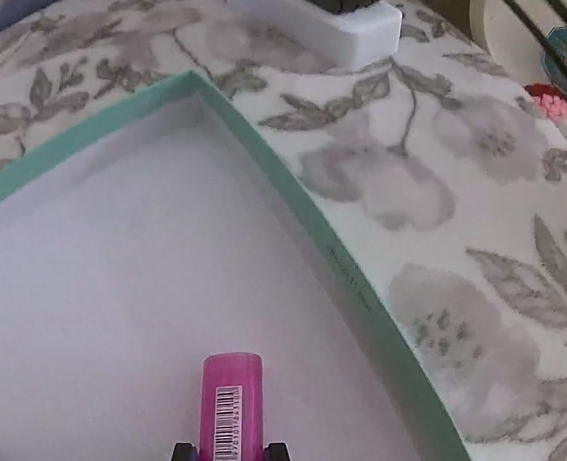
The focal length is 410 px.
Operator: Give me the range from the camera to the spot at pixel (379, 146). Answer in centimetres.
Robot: Estimated at 18.9 cm.
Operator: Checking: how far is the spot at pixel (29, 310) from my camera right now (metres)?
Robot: Roughly 0.146 m.
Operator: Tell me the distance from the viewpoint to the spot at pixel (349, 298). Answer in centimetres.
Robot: Around 13.7 cm.
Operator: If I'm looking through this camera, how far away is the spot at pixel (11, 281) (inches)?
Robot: Looks like 6.0 in.
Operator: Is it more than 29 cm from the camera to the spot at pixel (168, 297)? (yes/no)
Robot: No.
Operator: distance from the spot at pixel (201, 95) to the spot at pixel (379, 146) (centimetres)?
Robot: Somewhere around 8.3 cm.
